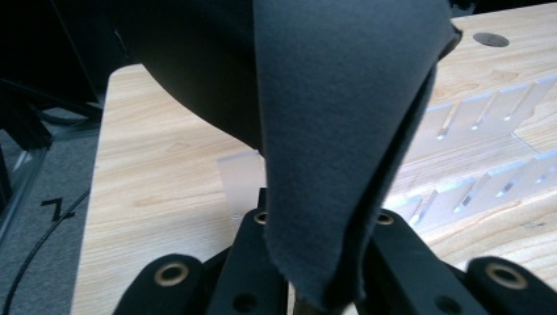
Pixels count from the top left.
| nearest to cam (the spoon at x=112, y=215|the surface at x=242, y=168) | not visible |
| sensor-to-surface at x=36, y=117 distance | 110.9 centimeters |
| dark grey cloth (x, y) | x=340, y=131 |
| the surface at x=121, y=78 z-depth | 36.5 centimeters |
